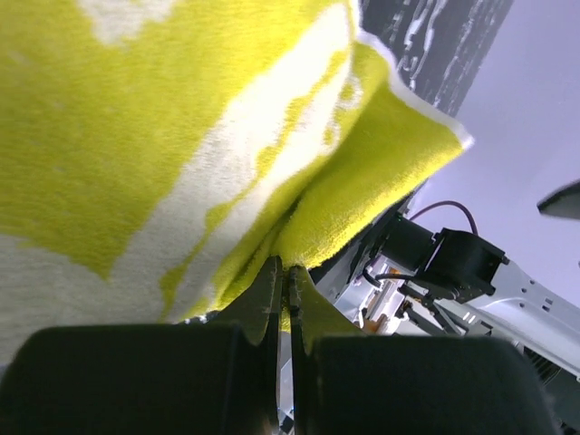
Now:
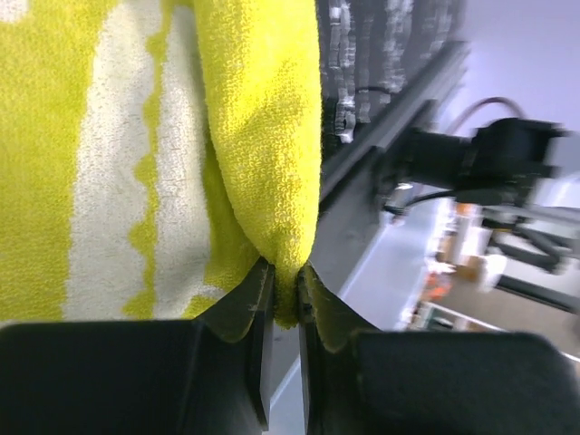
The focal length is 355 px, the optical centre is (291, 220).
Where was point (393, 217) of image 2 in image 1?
[357, 277]
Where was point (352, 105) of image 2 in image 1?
hidden
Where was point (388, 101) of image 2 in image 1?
hidden
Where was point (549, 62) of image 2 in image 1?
[500, 188]
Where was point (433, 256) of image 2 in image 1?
[361, 310]
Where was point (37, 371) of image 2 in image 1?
on the gripper
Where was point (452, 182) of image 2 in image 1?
[417, 268]
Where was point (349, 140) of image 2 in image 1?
hidden
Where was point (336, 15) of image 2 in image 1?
hidden
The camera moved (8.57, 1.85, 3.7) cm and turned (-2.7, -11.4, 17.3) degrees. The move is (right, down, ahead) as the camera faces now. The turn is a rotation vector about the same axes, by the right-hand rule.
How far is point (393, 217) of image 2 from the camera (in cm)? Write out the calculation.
Same point in image 1: (357, 277)
Lens distortion: small
Without the rotation = (357, 277) rotated by (2.7, 11.4, -17.3) degrees = (445, 229)
Disparity in x = 445 - 393 = 52 px
Pixels from centre = 445 - 291 = 154 px
Depth = (focal length × move right - pixels from centre × move ahead) / disparity = (355 × 8.57 - 154 × 3.7) / 52 = (3042.35 - 569.8) / 52 = 2472.55 / 52 = 47.5 cm
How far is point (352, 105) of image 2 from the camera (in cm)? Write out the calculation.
Same point in image 1: hidden, so can't triangulate
Estimated depth ≈ 29.2 cm
